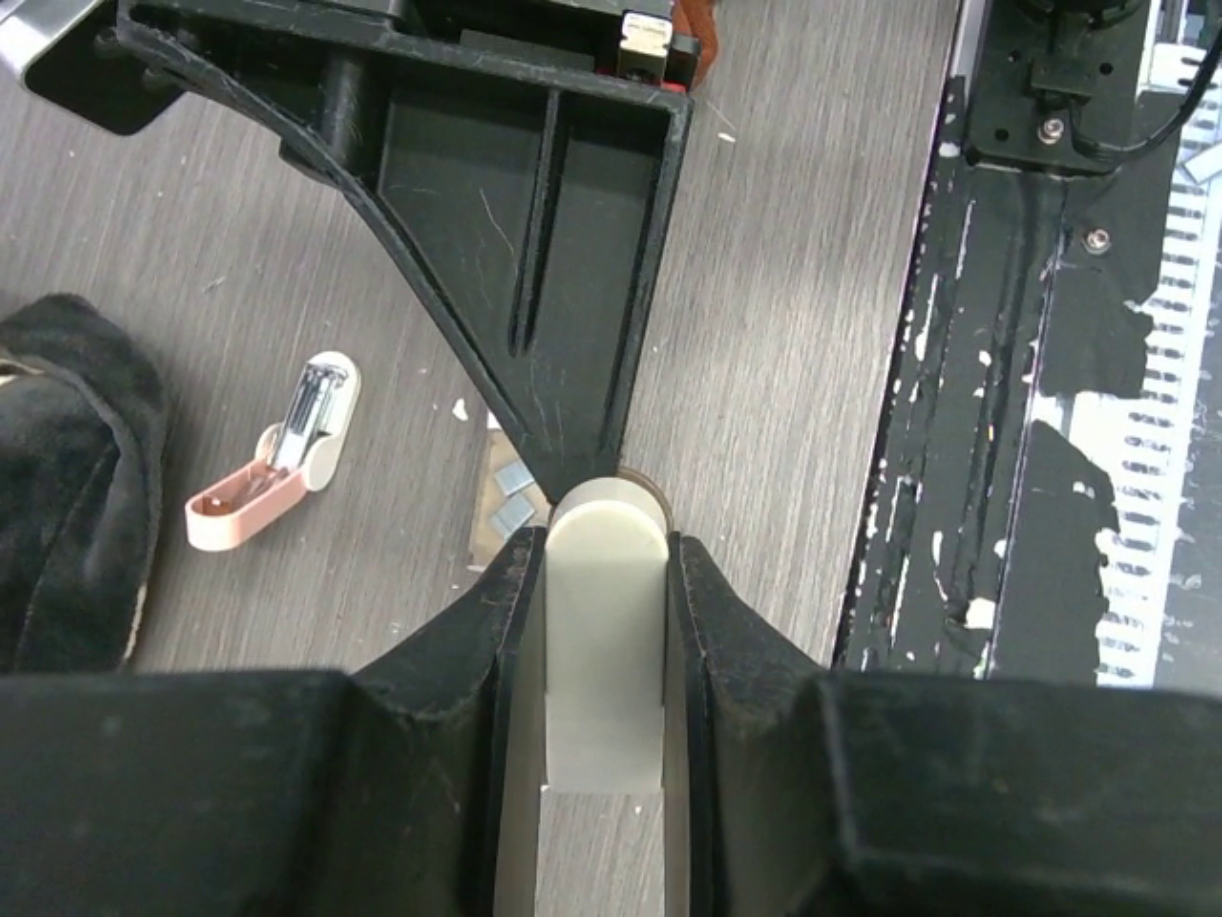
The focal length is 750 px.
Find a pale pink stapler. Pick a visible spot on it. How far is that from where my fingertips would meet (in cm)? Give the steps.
Where the fingertips would meet: at (599, 547), depth: about 14.9 cm
Pale pink stapler: at (298, 449), depth: about 34.1 cm
Ahead = object depth - fingertip depth = 34.1 - 14.9 = 19.2 cm
Right of the fingertips: about -14.0 cm
Down from the fingertips: about -2.2 cm
Straight-line distance = sqrt(ahead^2 + right^2 + down^2) = sqrt(19.2^2 + (-14.0)^2 + (-2.2)^2) = 23.9 cm
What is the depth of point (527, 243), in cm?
14.4
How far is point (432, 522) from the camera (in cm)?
35.1
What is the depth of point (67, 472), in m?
0.301
